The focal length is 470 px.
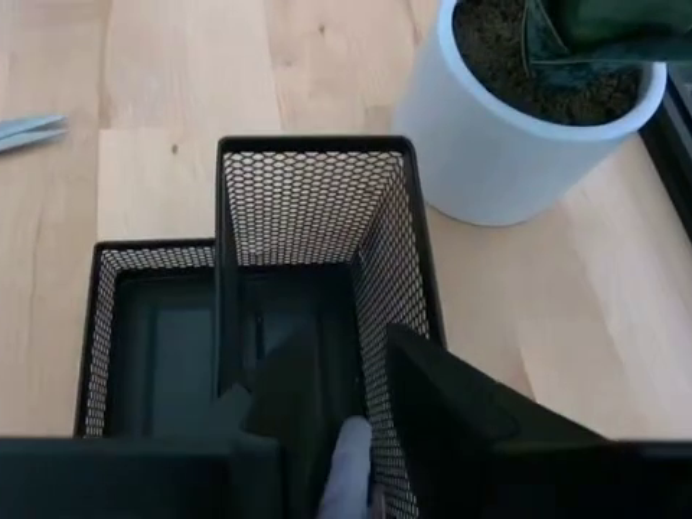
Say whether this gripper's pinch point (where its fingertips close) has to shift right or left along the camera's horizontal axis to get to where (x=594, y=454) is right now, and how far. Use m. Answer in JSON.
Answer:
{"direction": "right", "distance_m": 0.021}

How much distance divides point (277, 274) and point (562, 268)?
14.2 centimetres

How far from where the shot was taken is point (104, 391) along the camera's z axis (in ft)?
0.569

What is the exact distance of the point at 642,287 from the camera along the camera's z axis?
0.244 m

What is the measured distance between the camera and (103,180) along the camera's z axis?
214 millimetres

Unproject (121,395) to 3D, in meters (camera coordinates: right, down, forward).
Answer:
(-0.090, 0.055, 0.178)

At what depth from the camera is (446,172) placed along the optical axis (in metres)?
0.214

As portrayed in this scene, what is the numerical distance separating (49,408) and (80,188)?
0.101 metres

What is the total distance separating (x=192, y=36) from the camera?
254 millimetres

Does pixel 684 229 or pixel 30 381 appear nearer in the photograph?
pixel 30 381

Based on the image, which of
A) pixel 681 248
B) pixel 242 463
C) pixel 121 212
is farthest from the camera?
pixel 681 248

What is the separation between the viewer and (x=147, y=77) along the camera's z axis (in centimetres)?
23.9

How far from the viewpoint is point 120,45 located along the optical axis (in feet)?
0.800

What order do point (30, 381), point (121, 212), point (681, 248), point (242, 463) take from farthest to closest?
point (681, 248) → point (121, 212) → point (30, 381) → point (242, 463)

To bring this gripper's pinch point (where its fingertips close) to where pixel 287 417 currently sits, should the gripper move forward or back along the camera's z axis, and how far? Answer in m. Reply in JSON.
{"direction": "back", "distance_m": 0.047}

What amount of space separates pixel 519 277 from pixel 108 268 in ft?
0.615

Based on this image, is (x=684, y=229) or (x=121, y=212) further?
(x=684, y=229)

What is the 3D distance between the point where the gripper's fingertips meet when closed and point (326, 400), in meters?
0.088

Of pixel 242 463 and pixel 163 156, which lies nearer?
pixel 242 463

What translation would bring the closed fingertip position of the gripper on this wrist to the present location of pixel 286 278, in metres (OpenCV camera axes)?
(-0.027, -0.010, 0.094)

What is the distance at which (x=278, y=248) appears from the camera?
0.186 meters

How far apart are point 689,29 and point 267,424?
0.505 feet

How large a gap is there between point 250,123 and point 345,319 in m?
0.116

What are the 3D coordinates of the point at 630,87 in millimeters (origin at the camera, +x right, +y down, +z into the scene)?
(111, -68, 192)

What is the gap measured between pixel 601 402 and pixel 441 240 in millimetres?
101

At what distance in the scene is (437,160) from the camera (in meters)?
0.213

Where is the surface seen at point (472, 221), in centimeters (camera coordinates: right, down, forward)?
(6.2, -1.9, 23.7)
